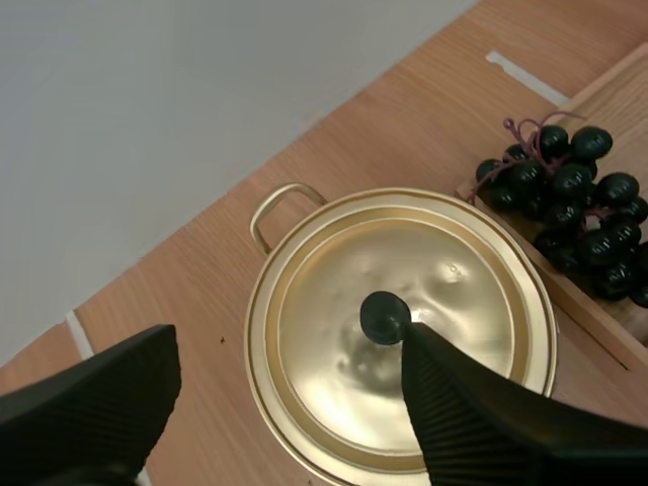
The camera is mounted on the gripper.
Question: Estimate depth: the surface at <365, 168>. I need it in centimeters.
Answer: 34.5 centimeters.

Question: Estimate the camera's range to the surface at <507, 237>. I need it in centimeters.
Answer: About 22.1 centimeters from the camera.

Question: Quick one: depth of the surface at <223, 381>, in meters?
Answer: That's 0.304 meters.

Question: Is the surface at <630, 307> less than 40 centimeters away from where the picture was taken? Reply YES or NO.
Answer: YES

